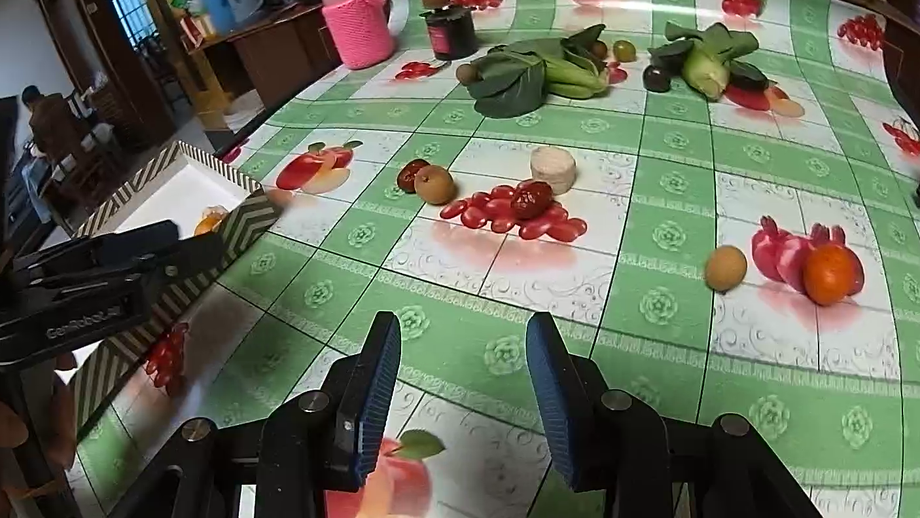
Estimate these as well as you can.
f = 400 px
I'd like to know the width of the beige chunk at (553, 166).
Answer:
2.9 centimetres wide.
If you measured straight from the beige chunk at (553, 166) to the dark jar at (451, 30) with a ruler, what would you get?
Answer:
Around 27.9 centimetres.
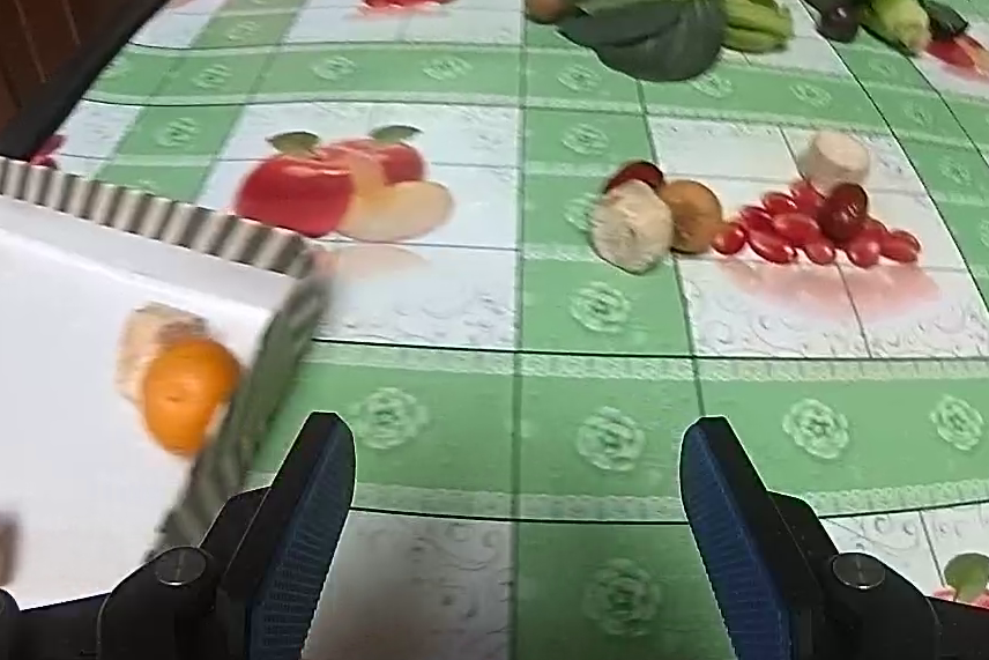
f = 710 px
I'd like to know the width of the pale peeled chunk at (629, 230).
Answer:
3.0 centimetres wide.
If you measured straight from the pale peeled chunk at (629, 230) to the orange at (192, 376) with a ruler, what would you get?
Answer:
Around 15.0 centimetres.
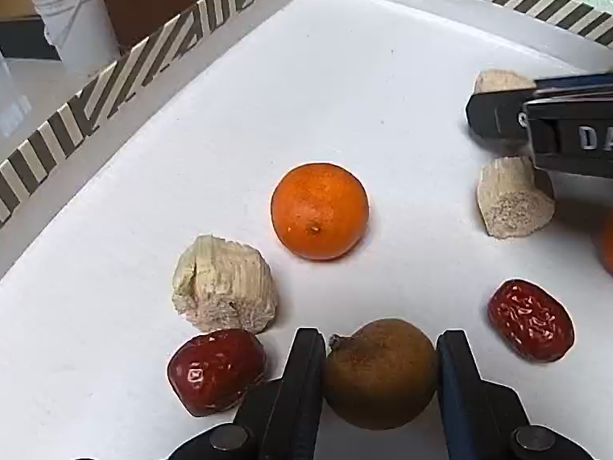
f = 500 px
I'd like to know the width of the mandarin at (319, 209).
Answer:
3.0 centimetres wide.
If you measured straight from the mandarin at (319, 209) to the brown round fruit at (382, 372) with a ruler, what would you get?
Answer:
Around 5.8 centimetres.
